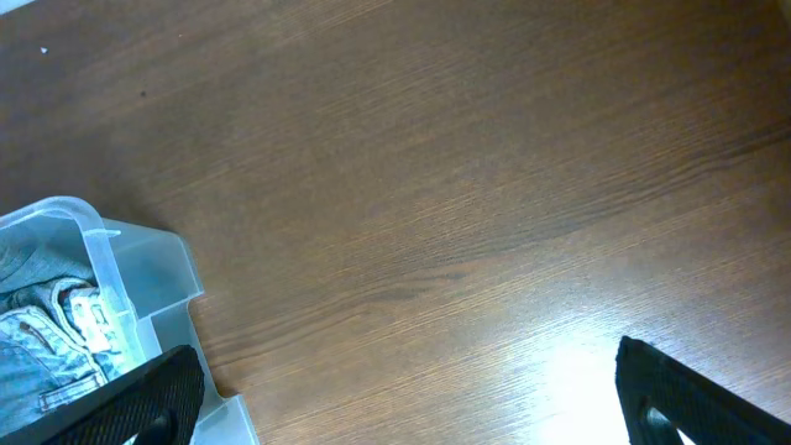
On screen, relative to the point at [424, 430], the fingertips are higher.
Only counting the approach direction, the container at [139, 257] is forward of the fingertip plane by 18.5 cm.
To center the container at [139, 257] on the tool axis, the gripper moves 19.0 cm left and 7.7 cm down.
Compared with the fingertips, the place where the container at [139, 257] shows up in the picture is higher.
